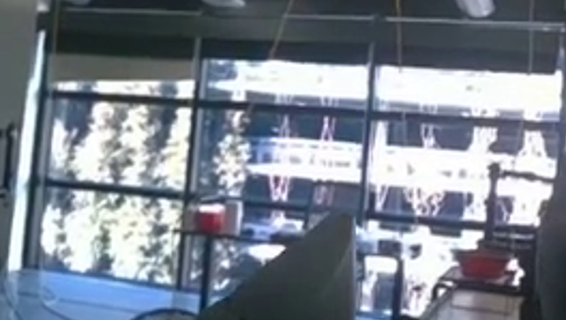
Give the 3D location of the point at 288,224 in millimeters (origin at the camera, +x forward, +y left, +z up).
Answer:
(4756, -55, -428)

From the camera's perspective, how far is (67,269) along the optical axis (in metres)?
5.360

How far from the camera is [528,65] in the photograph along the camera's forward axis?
431.9cm

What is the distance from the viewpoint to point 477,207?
4325 millimetres

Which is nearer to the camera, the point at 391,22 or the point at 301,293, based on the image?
the point at 301,293

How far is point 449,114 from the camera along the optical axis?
446.5 cm

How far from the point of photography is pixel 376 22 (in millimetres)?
4703

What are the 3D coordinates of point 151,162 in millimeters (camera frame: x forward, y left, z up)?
(5196, 916, -8)

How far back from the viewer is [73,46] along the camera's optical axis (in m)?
5.551

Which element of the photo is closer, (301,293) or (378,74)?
(301,293)

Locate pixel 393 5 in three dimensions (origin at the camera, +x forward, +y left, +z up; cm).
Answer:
(467.1, -76.2, 106.0)

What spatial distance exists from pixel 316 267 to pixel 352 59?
4732mm

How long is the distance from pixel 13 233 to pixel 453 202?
125.52 inches

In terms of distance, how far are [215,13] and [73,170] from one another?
1.553 m

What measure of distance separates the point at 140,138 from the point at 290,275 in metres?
5.264

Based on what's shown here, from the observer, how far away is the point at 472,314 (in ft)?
7.354

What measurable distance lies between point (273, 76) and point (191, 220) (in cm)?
113.2

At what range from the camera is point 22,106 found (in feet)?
17.899

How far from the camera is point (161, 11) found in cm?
531.1

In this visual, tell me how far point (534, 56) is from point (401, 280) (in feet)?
5.473
